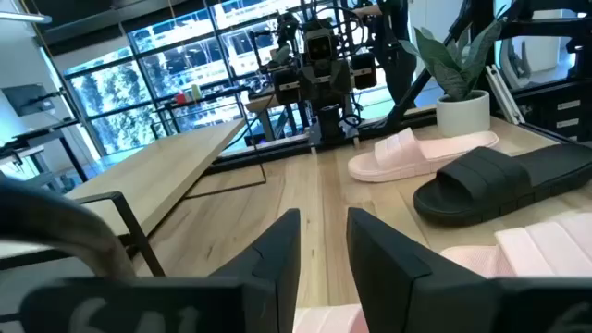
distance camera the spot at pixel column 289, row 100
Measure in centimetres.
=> 58.5 cm.
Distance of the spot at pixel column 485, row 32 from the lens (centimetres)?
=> 57.1 cm.
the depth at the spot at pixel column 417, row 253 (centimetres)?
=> 6.9 cm.
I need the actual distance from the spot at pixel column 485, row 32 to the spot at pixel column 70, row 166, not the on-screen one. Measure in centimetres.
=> 510.3 cm.
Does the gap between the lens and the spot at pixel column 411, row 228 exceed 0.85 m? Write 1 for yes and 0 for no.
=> 0
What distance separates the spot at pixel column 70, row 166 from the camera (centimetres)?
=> 419.9 cm.
